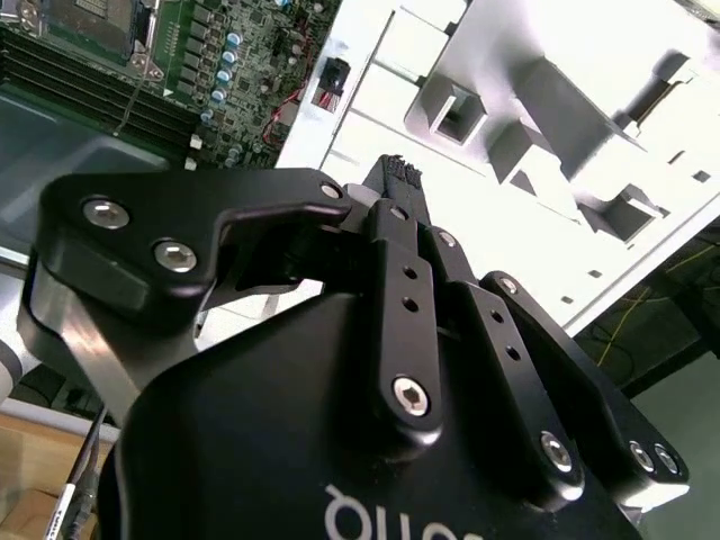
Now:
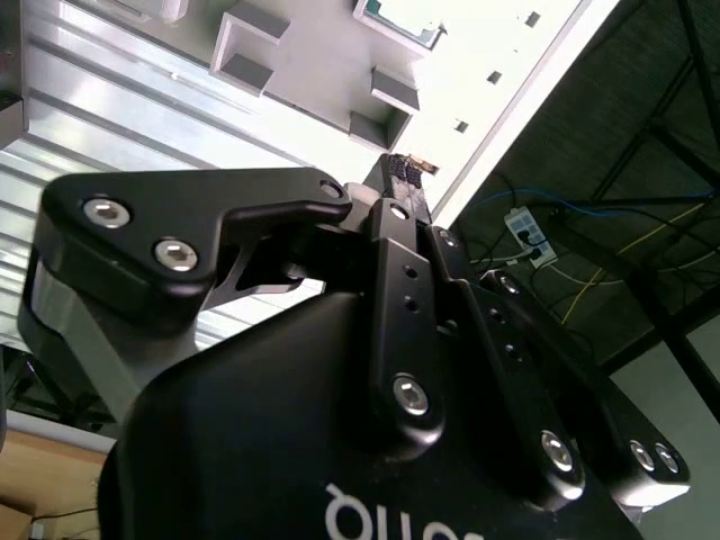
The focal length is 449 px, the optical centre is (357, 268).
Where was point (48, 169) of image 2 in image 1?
hidden
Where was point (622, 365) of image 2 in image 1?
[663, 377]
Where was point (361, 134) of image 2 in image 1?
[600, 228]
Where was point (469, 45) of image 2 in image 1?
[690, 156]
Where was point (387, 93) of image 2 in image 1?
[638, 202]
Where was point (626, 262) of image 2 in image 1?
[673, 281]
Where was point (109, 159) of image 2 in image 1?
hidden
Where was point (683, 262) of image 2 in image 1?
out of view
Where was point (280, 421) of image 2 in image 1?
on the gripper
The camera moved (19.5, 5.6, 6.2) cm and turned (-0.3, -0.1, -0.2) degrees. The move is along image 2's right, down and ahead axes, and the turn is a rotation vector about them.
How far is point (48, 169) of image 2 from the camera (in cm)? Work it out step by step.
Same point in image 1: hidden, so can't triangulate
Estimated depth: about 36.4 cm
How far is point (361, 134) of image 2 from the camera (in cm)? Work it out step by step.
Same point in image 1: (600, 228)
Lens distortion: small
With the camera's turn undone = (600, 228) rotated by (0.3, 0.1, 0.2) degrees = (601, 226)
Disparity in x = 601 - 361 = 240 px
Pixels from centre = 601 - 357 = 244 px
Depth = (focal length * move right - pixels from centre * move ahead) / disparity = (449 * 19.5 - 244 * 6.2) / 240 = (8755.5 - 1512.8) / 240 = 7242.7 / 240 = 30.2 cm
